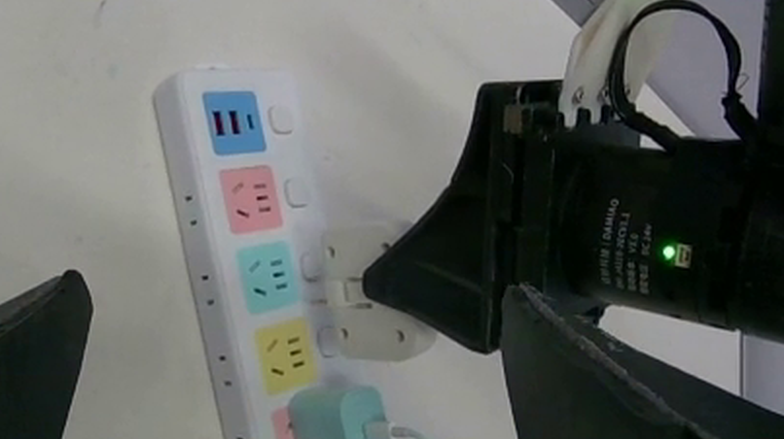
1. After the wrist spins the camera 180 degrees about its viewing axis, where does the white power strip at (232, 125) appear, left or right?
right
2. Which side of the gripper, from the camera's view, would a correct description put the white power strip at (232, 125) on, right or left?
left
